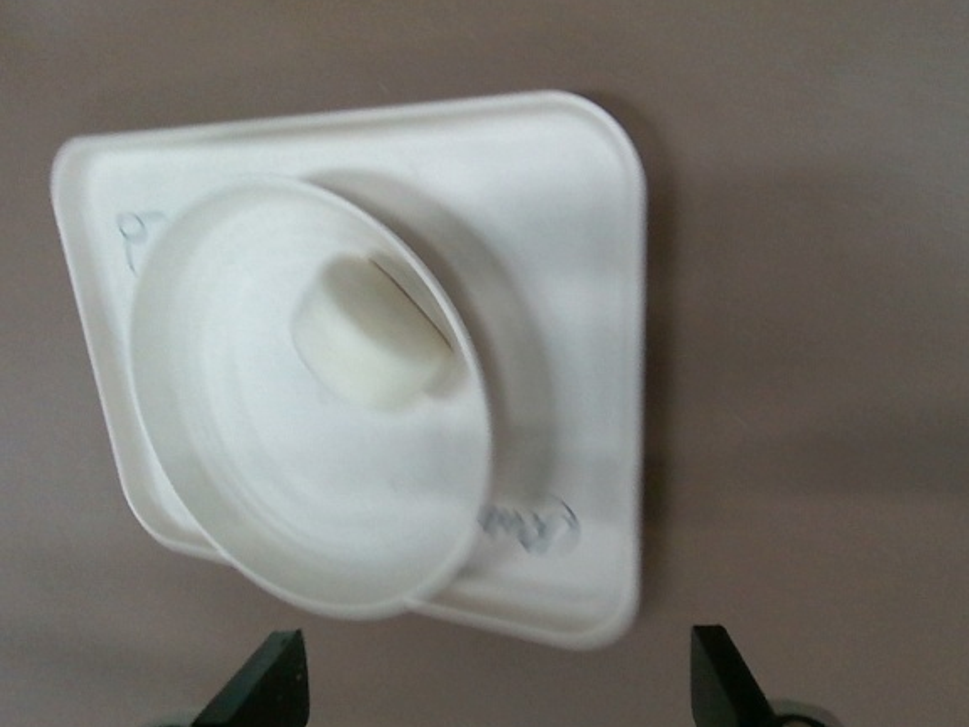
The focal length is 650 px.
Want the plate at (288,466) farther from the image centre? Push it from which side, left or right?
Right.

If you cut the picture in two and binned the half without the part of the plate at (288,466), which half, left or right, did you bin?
Right.

